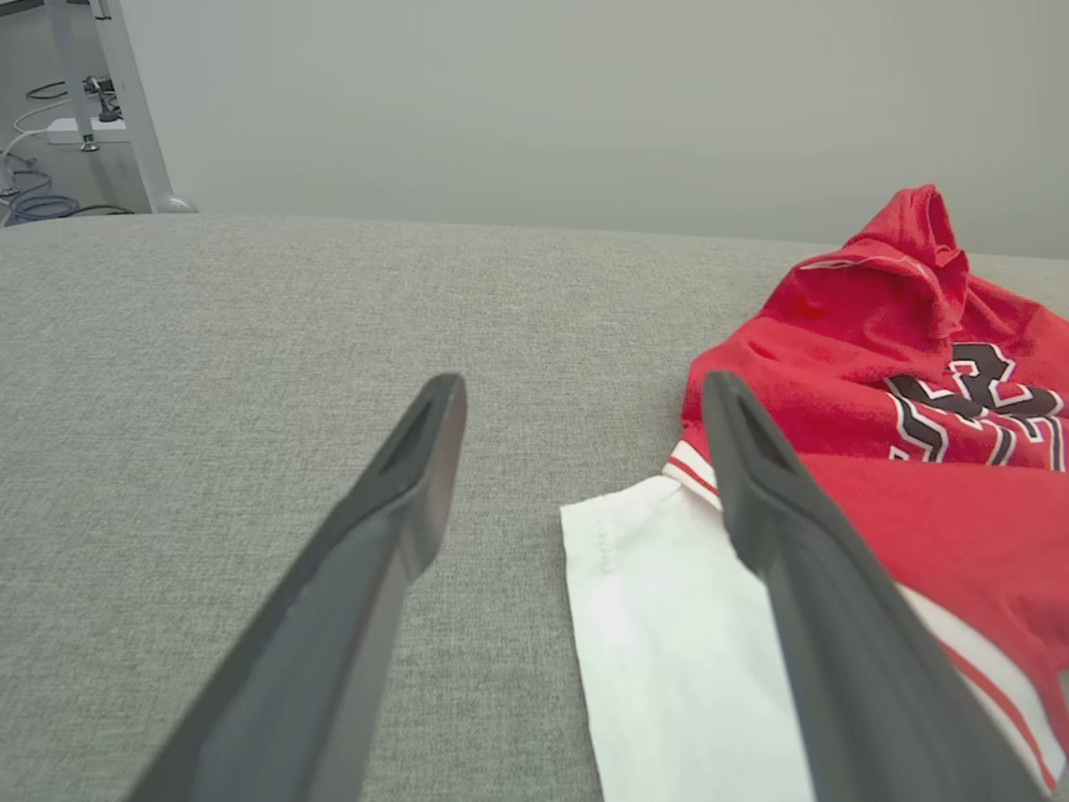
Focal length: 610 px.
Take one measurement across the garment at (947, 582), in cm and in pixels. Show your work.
Real size ≈ 21.1 cm
Edges: (768, 301), (1064, 764)
Size in the image = √((1064 - 768)² + (764 - 301)²) = 550 px
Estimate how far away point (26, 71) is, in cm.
179.0
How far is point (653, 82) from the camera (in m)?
0.58
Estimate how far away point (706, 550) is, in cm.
20.7
